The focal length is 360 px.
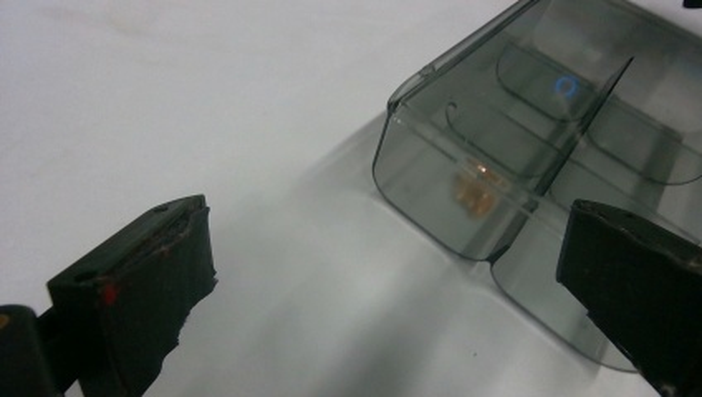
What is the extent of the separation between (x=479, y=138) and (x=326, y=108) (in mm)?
82

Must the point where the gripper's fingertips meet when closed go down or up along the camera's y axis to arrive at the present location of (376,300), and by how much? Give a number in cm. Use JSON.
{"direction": "down", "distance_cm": 3.0}

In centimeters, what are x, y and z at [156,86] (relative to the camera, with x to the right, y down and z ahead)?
(-9.5, -5.5, 17.5)

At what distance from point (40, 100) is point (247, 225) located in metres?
0.114

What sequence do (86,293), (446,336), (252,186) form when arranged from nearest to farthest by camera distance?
1. (86,293)
2. (446,336)
3. (252,186)

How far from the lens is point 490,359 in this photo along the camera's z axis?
0.422 ft

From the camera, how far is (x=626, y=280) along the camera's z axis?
0.238ft

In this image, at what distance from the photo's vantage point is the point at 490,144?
0.618 ft

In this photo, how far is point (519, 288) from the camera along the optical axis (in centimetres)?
13.6

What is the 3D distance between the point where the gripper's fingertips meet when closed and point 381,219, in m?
0.040

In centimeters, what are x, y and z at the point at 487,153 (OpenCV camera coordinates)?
(7.0, -2.4, 18.4)

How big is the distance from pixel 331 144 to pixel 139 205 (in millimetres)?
85

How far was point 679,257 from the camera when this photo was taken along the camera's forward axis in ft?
0.209

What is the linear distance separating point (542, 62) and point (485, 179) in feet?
0.569

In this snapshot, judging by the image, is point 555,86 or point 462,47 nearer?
point 462,47

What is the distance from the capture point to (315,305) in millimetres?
129

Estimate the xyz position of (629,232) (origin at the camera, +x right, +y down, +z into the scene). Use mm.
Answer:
(57, 7, 73)

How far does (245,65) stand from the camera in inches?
7.64

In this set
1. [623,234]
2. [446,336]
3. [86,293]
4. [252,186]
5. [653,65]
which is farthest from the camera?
[653,65]

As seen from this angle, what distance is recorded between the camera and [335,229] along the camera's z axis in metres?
0.148

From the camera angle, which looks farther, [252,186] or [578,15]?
[578,15]

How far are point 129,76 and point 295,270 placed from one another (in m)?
0.130

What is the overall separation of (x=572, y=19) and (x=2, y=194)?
303 mm

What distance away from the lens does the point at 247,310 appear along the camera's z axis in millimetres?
124

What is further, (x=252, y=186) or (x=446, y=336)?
(x=252, y=186)

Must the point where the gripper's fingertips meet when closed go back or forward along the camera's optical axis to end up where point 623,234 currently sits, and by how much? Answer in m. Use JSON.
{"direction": "back", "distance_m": 0.040}

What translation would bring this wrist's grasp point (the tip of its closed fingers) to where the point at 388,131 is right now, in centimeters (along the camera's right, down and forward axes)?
(0.4, -3.2, 1.7)
